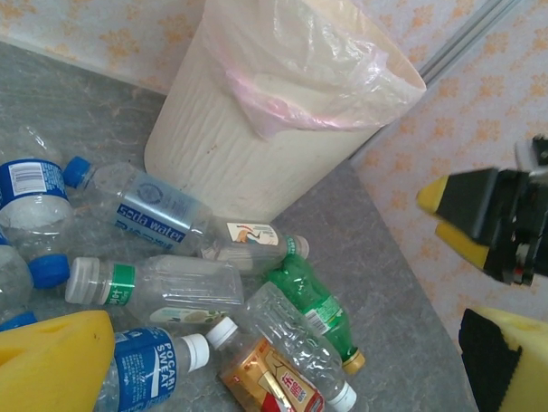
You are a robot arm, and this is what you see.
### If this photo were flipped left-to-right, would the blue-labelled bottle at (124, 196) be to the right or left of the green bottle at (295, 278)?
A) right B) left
A

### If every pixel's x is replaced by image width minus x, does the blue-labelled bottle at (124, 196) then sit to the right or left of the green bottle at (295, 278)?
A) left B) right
B

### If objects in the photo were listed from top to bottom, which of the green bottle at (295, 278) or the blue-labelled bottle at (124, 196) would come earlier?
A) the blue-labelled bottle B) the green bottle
A

